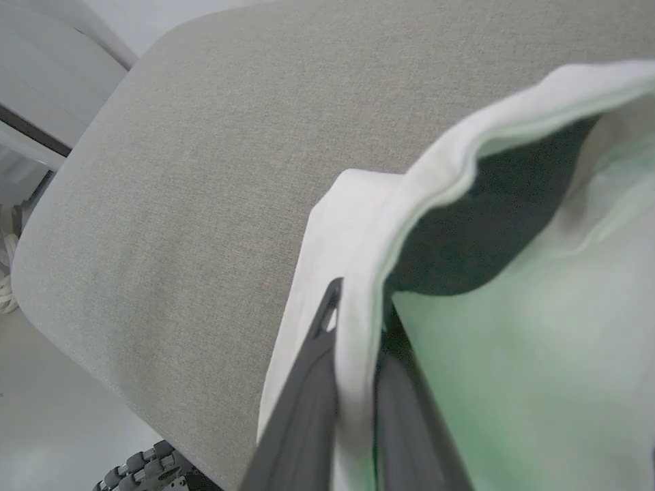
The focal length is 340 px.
**Measure the surface at x=137, y=221 to the surface at x=422, y=46, straight line. I need it in mm.**
distance from the surface at x=137, y=221 to the surface at x=422, y=46 is roughly 297 mm

**depth check: the surface at x=137, y=221 beyond the surface at x=422, y=46? True or false?**
True.

**Pick the nearer of the surface at x=208, y=125 and the surface at x=233, y=322.**
In the depth comparison of the surface at x=208, y=125 and the surface at x=233, y=322, the closer one is the surface at x=233, y=322.

**is the surface at x=282, y=239 further away than 190 mm from cam
True or false?**
True.

**What depth would a depth sensor at the camera report for the surface at x=230, y=84? I need it in mm.**
Seen from the camera, the surface at x=230, y=84 lies at a depth of 380 mm.

**How much distance lies between the surface at x=348, y=65 and the surface at x=233, y=322, point to point? I need it in mm.**
Going straight from the surface at x=348, y=65 to the surface at x=233, y=322 covers 229 mm.

**Camera-to-surface at x=348, y=65 range? I need it in mm.**
Measured from the camera, the surface at x=348, y=65 is 294 mm away.

